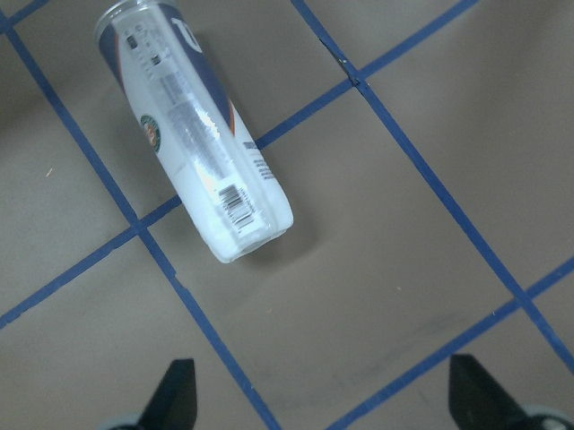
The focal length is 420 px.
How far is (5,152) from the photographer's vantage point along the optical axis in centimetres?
39.0

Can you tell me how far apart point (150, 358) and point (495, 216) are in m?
0.33

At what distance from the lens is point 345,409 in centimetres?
36.0

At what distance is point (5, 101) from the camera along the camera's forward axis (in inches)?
15.48

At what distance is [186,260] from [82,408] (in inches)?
6.37

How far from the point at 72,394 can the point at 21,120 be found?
258mm

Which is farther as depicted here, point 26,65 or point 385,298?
point 26,65

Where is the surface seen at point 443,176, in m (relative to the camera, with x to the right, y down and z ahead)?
(0.137, -0.035, 0.369)

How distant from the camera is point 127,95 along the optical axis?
1.069ft

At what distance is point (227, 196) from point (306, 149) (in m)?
0.10

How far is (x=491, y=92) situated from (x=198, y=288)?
31.4cm

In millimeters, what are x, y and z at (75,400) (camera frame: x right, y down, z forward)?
(-191, 167, 372)

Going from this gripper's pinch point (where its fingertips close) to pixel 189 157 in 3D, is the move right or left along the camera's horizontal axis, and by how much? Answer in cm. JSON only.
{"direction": "left", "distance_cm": 8.5}

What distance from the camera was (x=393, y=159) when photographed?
0.37 m

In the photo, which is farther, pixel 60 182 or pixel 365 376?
pixel 60 182

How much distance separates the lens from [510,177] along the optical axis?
1.199 feet

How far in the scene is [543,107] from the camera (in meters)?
0.37

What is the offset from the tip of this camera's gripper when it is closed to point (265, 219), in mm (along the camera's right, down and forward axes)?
(-28, -54, 144)

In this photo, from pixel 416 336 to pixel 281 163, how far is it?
19.2 cm

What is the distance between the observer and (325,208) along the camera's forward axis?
371 millimetres

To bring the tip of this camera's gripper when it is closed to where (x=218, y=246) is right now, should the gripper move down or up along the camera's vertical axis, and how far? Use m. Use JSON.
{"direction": "up", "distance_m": 0.034}

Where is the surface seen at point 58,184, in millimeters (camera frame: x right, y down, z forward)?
(-213, -29, 385)

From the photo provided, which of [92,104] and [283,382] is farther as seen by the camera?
[92,104]

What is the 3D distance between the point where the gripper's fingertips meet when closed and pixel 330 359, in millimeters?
215

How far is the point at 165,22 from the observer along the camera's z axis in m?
0.32
